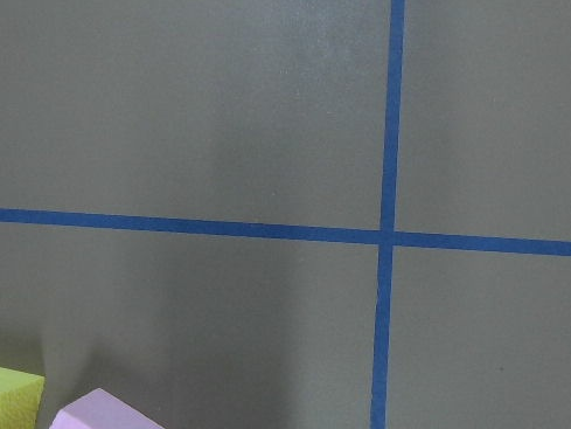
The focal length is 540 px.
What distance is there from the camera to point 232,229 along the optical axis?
1.269ft

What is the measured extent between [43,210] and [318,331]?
0.719ft

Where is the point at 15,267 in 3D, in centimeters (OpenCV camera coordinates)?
(-19.8, 3.9, 39.5)

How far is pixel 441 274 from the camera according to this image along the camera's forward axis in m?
0.38

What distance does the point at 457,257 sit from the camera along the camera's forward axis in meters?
0.38

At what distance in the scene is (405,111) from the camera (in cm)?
38.6

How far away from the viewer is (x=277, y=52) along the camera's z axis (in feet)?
1.30

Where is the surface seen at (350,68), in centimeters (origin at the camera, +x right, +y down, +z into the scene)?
(4.8, -10.6, 39.1)

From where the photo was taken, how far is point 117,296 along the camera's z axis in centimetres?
38.8

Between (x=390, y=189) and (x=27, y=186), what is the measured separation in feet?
0.88

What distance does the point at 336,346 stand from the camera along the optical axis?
0.38 meters

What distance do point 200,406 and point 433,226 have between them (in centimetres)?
20.6

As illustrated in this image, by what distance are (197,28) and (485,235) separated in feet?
0.84

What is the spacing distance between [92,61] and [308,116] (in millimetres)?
169

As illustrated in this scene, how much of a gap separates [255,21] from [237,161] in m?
0.11

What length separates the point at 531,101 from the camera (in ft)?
1.25

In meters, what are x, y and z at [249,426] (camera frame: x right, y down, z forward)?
(-0.025, 0.146, 0.375)

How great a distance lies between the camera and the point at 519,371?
0.37 m
